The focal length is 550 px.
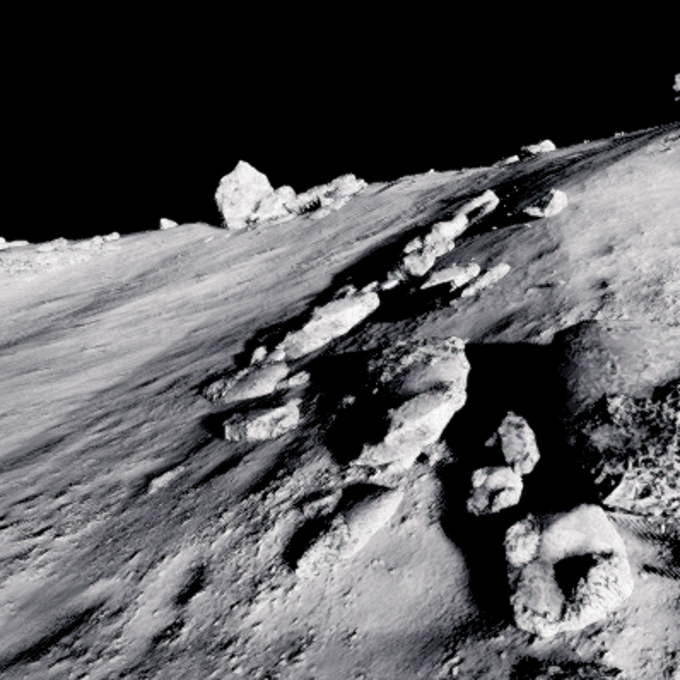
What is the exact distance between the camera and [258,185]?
33.0m

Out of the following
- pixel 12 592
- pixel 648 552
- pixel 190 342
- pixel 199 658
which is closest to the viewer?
pixel 648 552

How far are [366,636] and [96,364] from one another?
1291 cm

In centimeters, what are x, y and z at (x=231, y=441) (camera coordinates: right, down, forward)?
(-145, 143, 766)

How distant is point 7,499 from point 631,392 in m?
8.42

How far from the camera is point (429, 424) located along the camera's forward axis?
208 inches

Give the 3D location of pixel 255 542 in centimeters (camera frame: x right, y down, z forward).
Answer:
(-80, 196, 520)

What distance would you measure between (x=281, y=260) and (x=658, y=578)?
1888 centimetres

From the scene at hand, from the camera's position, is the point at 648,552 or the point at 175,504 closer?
the point at 648,552

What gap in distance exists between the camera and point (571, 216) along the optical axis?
10165mm

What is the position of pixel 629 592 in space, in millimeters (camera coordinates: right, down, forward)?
(1879, 1633, 3139)

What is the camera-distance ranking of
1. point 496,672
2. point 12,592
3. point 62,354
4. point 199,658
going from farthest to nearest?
point 62,354
point 12,592
point 199,658
point 496,672

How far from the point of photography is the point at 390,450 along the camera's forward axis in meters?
5.17

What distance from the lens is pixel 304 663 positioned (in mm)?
3818

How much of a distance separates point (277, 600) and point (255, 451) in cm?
263

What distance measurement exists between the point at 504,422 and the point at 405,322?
13.9 feet

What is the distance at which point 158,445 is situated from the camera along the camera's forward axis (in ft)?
28.6

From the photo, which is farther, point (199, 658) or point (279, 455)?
point (279, 455)

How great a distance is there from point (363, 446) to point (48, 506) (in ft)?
15.9

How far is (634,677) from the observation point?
2818mm

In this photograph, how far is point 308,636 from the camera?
13.3 ft

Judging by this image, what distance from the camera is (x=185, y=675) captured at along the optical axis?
413 centimetres

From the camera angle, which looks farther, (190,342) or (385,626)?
(190,342)
